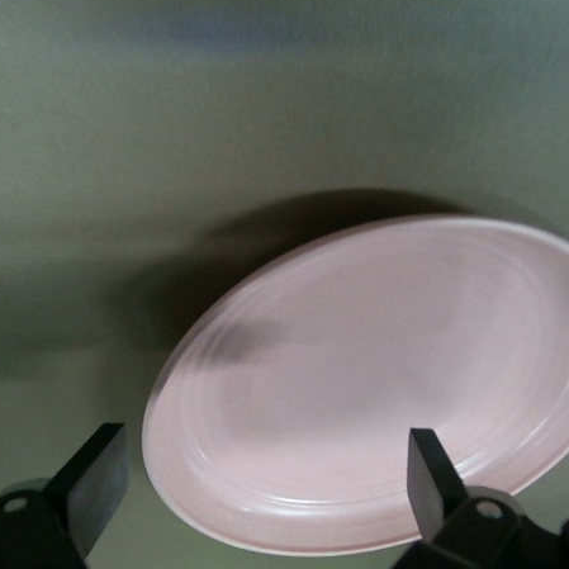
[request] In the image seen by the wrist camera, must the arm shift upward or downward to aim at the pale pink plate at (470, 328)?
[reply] In my own camera frame, to point at the pale pink plate at (470, 328) I have to go up.
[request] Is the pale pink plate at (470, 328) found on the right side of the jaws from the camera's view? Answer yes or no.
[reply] Yes
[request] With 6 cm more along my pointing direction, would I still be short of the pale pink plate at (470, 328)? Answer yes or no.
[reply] No
